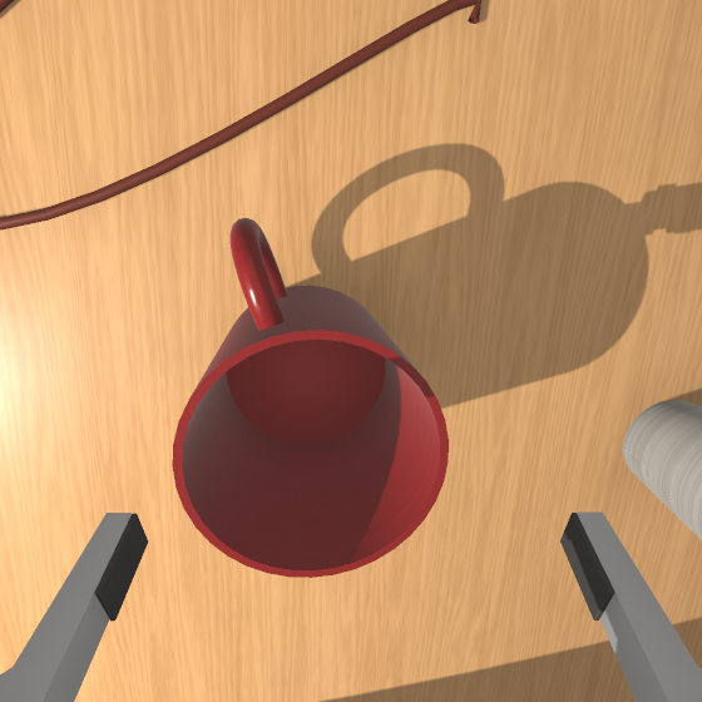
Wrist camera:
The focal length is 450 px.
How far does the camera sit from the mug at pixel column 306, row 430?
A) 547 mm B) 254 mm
B) 254 mm
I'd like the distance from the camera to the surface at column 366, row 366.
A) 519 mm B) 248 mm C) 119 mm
B) 248 mm
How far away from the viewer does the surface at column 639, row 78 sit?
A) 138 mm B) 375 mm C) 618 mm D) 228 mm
D) 228 mm
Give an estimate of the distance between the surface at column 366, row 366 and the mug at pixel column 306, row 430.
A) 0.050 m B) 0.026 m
A) 0.050 m
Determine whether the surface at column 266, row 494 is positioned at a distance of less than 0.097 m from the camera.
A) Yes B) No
B) No
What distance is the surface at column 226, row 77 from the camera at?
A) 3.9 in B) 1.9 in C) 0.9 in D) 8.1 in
D) 8.1 in
